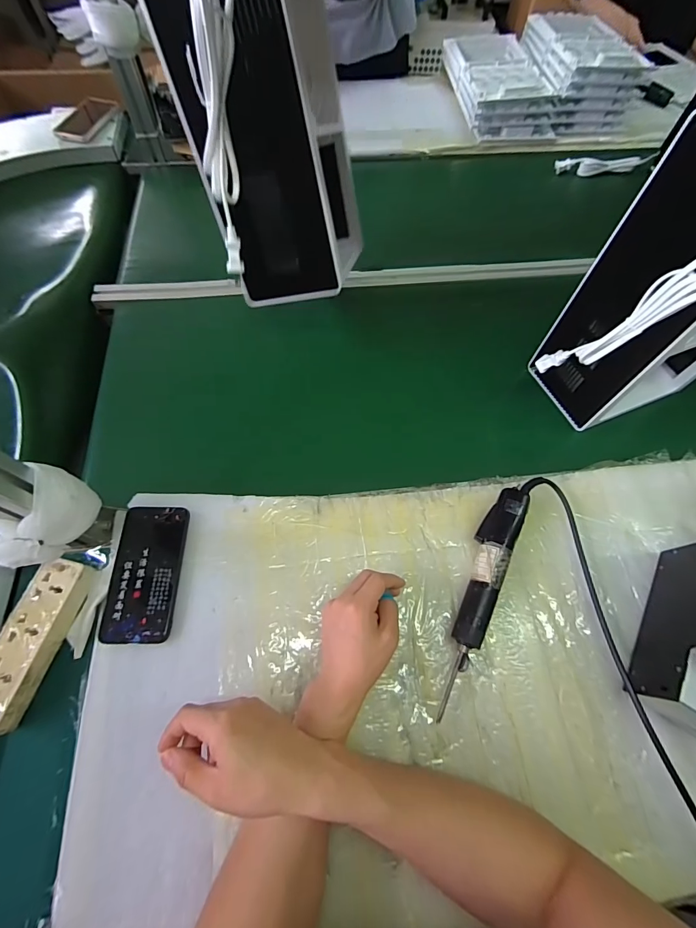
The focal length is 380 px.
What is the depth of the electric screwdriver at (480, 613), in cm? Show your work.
Edges: (517, 487), (436, 722)
Actual span across the line of sight ≈ 29.2 cm
Span in the image = √((517 − 436)² + (722 − 487)²) = 249 px
Depth = focal length × actual span / span in the image = 380 × 29.2 / 249 = 44.6 cm
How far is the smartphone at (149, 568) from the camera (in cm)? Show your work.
Edges: (155, 507), (132, 644)
Actual span across the line of sight ≈ 16.5 cm
Span in the image = √((155 − 132)² + (644 − 507)²) = 139 px
Depth = focal length × actual span / span in the image = 380 × 16.5 / 139 = 45.1 cm
